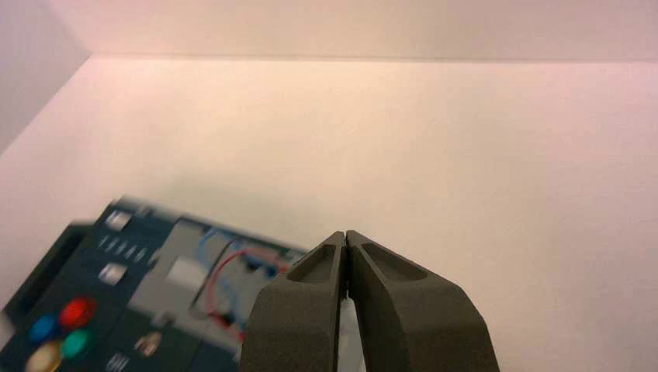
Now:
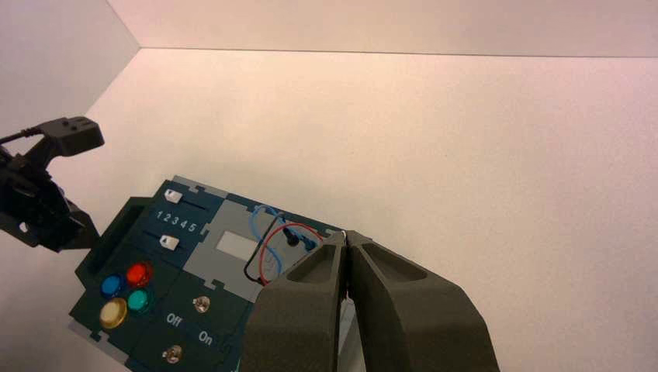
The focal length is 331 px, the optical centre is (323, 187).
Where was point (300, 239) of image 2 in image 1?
[259, 265]
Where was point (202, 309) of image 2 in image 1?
[147, 353]
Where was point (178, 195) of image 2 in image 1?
[125, 217]
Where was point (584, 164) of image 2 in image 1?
[555, 171]
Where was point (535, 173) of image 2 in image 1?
[508, 182]
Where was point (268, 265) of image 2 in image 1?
[222, 297]
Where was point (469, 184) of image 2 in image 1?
[441, 195]
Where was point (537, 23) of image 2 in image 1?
[502, 27]
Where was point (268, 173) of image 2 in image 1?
[230, 188]
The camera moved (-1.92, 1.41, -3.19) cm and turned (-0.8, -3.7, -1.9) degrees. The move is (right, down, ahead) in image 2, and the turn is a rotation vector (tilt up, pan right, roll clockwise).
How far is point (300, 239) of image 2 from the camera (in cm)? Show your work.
Match in image 1: (259, 265)
Lens distortion: small
Corrected for the turn = (259, 265) rotated by (0.8, 3.7, 1.9) degrees = (279, 258)
Parallax in x = 279 - 300 = -21 px
Pixels from centre = 279 - 323 = -44 px
Depth = (focal length * move right - pixels from centre * move ahead) / parallax = (331 * (-1.92) - (-44) * (-3.19)) / (-21) = (-635.52 - 140.36) / (-21) = -775.88 / (-21) = 36.9 cm
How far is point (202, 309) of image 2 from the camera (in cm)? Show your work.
Match in image 1: (147, 353)
Lens distortion: small
Corrected for the turn = (147, 353) rotated by (0.8, 3.7, 1.9) degrees = (170, 337)
Parallax in x = 170 - 202 = -32 px
Pixels from centre = 170 - 323 = -153 px
Depth = (focal length * move right - pixels from centre * move ahead) / parallax = (331 * (-1.92) - (-153) * (-3.19)) / (-32) = (-635.52 - 488.07) / (-32) = -1123.59 / (-32) = 35.1 cm
